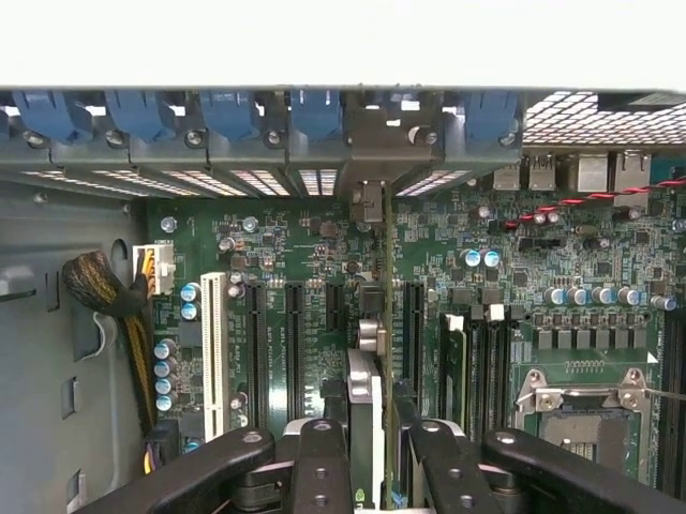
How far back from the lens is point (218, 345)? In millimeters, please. Roughly 209 millimeters from the viewpoint.
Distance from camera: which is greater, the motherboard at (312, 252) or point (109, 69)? Probably the motherboard at (312, 252).
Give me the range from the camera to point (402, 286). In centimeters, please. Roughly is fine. I'd say 22 centimeters.
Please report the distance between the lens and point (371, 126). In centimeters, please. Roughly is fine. Point (371, 126) sits about 11 centimeters away.
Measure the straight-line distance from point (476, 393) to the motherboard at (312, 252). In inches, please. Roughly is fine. The distance is about 5 inches.
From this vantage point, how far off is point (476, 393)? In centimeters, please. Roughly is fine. Somewhere near 22 centimeters.
